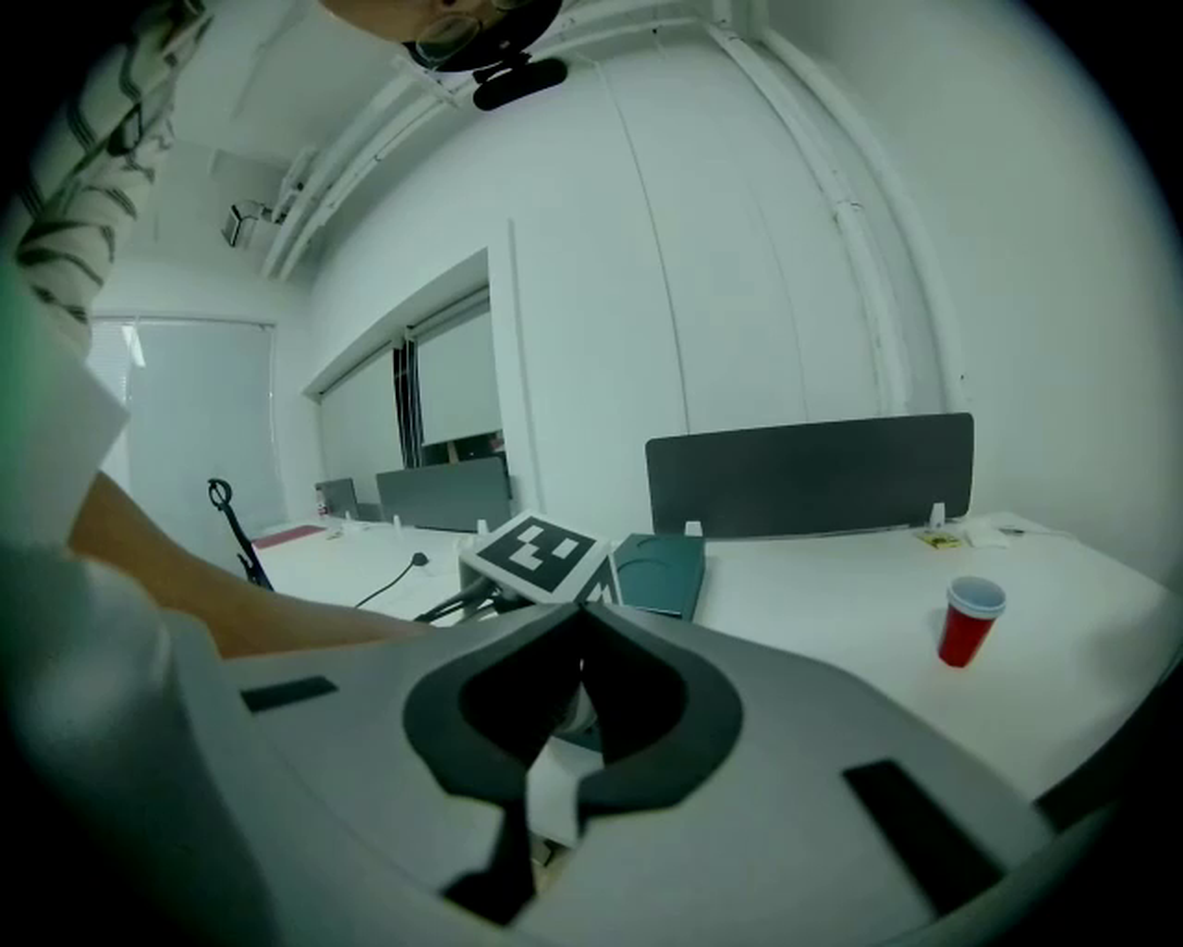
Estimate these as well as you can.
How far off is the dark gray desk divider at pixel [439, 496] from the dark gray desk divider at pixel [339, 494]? It's about 1071 millimetres.
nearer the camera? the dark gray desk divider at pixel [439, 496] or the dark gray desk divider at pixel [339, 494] That's the dark gray desk divider at pixel [439, 496].
